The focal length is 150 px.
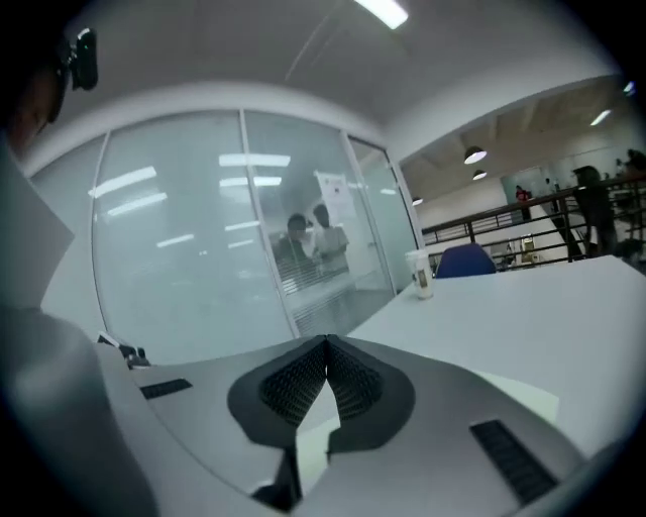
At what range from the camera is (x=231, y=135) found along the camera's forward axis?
2.580 ft

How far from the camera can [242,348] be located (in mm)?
720

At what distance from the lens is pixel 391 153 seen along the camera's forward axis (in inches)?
74.45

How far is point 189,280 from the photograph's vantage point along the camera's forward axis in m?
0.629

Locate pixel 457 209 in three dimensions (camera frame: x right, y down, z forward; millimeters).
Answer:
(4120, -1598, 3832)

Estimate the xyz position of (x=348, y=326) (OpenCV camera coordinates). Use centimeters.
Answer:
(16.8, 52.4, 113.7)

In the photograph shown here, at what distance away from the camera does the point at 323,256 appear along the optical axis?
42.81 inches

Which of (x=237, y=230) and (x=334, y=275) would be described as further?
(x=334, y=275)

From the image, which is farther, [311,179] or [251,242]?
[311,179]

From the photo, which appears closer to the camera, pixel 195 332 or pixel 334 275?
pixel 195 332

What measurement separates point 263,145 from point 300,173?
1.107ft

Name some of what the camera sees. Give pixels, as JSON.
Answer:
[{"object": "folder", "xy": [518, 393]}]

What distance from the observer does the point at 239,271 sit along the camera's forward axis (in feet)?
2.570

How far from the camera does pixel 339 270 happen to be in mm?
1155

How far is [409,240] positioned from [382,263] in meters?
0.763

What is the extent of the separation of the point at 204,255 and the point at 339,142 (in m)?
1.548

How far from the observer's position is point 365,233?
4.474 feet

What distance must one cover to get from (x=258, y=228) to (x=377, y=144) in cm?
192.0
